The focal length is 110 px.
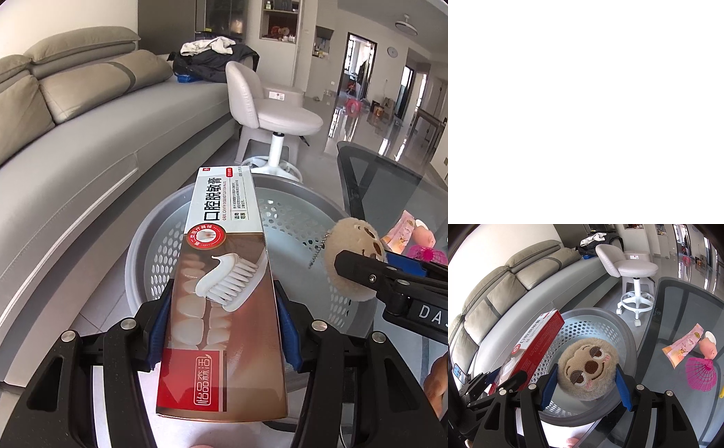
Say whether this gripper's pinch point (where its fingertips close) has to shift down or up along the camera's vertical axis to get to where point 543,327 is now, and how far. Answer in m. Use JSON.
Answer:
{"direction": "up", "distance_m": 0.061}

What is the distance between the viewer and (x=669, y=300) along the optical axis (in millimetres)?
220

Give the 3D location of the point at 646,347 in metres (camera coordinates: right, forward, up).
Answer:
(0.111, 0.174, -0.011)

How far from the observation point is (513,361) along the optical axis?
0.424 feet

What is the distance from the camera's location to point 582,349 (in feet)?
0.370

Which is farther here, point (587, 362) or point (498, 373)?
point (498, 373)

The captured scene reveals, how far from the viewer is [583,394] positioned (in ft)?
0.328

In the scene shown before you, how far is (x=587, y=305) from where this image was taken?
732mm

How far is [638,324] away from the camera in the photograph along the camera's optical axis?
69.0cm

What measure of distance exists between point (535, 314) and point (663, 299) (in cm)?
50.3

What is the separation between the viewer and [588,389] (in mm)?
99

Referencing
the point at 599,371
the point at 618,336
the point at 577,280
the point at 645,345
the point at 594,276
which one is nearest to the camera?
the point at 599,371

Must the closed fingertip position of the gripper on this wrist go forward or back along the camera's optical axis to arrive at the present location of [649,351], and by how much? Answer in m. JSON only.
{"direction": "forward", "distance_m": 0.038}

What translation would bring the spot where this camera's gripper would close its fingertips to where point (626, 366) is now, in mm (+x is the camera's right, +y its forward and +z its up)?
(53, 4, 4)

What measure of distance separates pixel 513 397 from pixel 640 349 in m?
0.198

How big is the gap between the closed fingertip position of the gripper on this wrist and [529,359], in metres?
0.087

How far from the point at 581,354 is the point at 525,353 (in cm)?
8.7

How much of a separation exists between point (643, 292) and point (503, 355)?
1050 millimetres

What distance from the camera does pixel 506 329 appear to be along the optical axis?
37.0 cm

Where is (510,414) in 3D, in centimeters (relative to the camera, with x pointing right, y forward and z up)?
(-5.5, 4.7, -5.3)

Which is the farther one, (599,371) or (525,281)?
(525,281)

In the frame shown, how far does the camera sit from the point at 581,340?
12.2cm

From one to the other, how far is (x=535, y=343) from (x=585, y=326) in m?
0.166

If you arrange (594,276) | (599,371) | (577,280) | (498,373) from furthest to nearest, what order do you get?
(594,276), (577,280), (498,373), (599,371)

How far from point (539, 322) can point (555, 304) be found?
356mm

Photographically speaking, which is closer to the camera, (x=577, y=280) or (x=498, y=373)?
(x=498, y=373)

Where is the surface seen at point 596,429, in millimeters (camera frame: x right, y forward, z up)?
(16, 122, -135)
